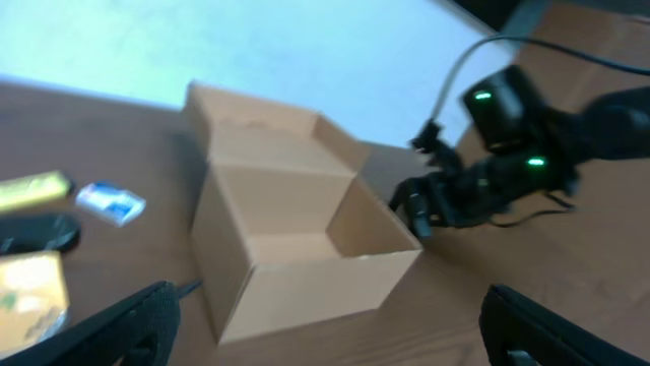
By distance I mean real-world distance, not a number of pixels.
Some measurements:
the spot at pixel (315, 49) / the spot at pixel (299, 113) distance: 0.249 meters
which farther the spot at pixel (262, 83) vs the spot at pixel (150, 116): the spot at pixel (262, 83)
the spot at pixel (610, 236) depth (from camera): 0.789 meters
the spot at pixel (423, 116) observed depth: 0.955 meters
